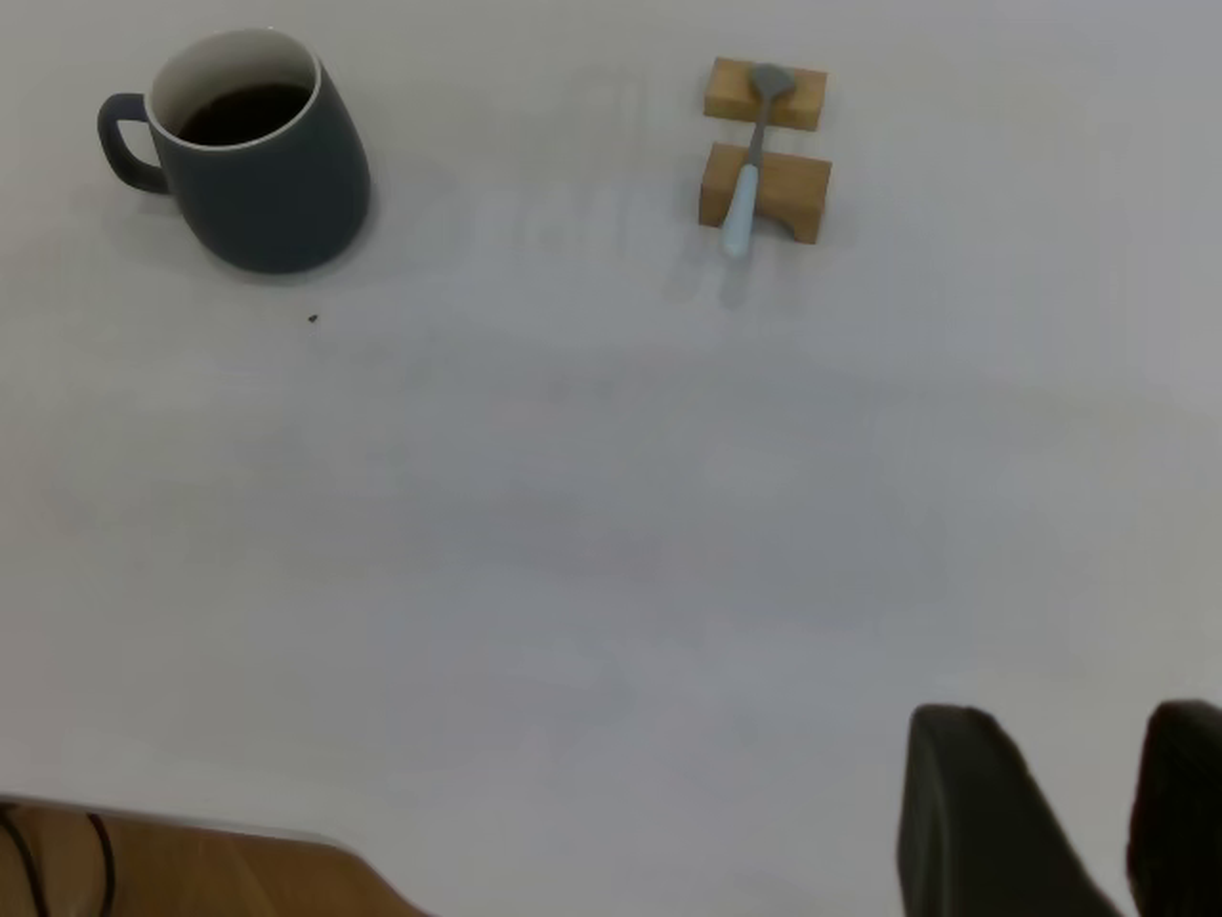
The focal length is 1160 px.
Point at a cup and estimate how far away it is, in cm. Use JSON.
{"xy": [260, 170], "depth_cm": 51.5}
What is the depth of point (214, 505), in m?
0.52
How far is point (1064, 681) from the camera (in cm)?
46.7
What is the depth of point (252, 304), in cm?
56.6
